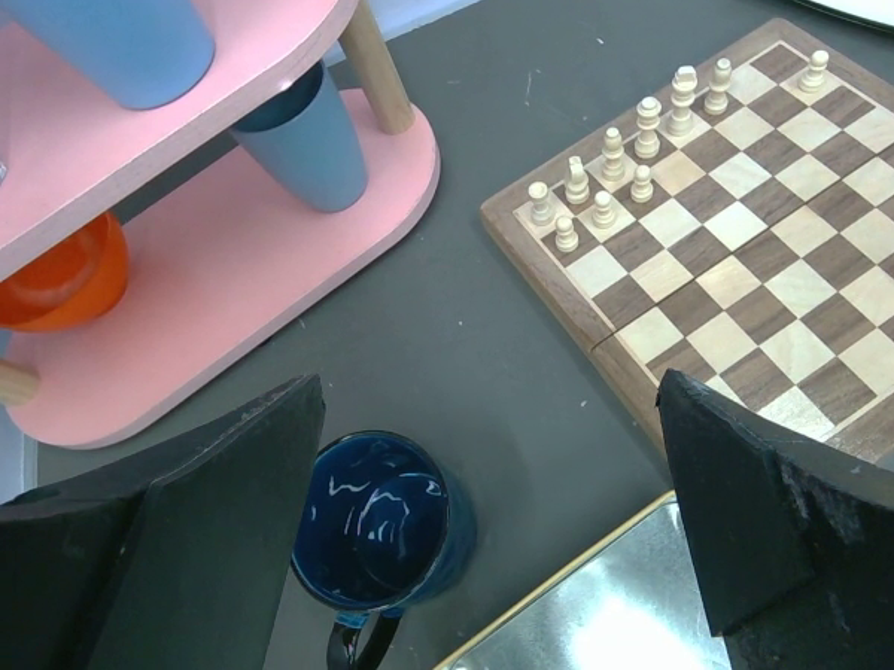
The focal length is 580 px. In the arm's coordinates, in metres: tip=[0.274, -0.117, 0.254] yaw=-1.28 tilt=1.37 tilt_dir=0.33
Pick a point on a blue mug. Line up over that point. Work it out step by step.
Blue mug: at (385, 539)
Where the gripper would land: (566, 528)
Gap right in the image ≈ -0.111 m
Gap up in the image ≈ -0.005 m
Image right, in the arm's axes = (cos(yaw), sin(yaw)) = (cos(-1.28), sin(-1.28)) = (0.287, -0.958)
Image up, in the arm's axes = (-sin(yaw), cos(yaw)) = (0.958, 0.287)
Move = gap right * image right + gap up * image up = -0.111 * (0.287, -0.958) + (-0.005) * (0.958, 0.287) = (-0.037, 0.105) m
Goal = tip + move = (0.274, -0.117) + (-0.037, 0.105) = (0.237, -0.012) m
Distance to move = sqrt((-0.037)^2 + 0.105^2) = 0.111 m
Lined up before moving (within 0.02 m)? 0.111 >= 0.02, so no
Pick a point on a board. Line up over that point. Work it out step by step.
Board: at (750, 279)
Where the gripper would land: (566, 528)
Gap right in the image ≈ 0.127 m
Gap up in the image ≈ 0.143 m
Image right, in the arm's axes = (cos(yaw), sin(yaw)) = (cos(-1.28), sin(-1.28)) = (0.287, -0.958)
Image up, in the arm's axes = (-sin(yaw), cos(yaw)) = (0.958, 0.287)
Move = gap right * image right + gap up * image up = 0.127 * (0.287, -0.958) + 0.143 * (0.958, 0.287) = (0.173, -0.081) m
Goal = tip + move = (0.274, -0.117) + (0.173, -0.081) = (0.447, -0.198) m
Distance to move = sqrt(0.173^2 + (-0.081)^2) = 0.191 m
Lined up before moving (within 0.02 m)? 0.191 >= 0.02, so no
